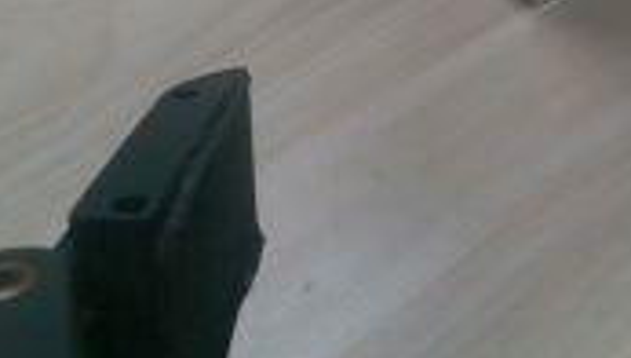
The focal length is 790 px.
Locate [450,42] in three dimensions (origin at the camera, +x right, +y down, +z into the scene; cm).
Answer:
(3.6, -3.6, 20.6)

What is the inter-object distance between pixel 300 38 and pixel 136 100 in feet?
0.14

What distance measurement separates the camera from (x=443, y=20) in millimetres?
209

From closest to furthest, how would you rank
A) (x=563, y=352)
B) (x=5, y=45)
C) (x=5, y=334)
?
(x=5, y=334) → (x=563, y=352) → (x=5, y=45)

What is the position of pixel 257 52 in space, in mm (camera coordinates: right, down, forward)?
(-15, -32, 200)

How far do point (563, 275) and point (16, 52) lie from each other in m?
0.14

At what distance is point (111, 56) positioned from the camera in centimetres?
19.7

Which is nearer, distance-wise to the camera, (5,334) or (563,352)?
(5,334)

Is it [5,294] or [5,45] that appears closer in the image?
[5,294]

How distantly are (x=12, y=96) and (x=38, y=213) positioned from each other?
31 millimetres

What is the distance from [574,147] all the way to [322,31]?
0.07m

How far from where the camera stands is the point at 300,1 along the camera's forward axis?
20.9 cm

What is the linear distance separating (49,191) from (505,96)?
111mm

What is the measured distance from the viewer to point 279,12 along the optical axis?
0.679 ft

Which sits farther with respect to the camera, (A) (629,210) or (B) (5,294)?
(A) (629,210)

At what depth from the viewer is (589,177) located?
0.19 meters

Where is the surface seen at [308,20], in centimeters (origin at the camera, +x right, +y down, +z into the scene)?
(-0.2, -4.2, 20.6)

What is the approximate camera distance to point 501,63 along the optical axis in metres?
0.20

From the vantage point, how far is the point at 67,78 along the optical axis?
0.19m

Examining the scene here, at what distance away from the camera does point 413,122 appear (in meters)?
0.20

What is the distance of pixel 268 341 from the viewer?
0.553 feet

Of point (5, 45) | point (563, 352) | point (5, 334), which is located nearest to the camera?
point (5, 334)

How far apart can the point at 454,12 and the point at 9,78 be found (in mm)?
114
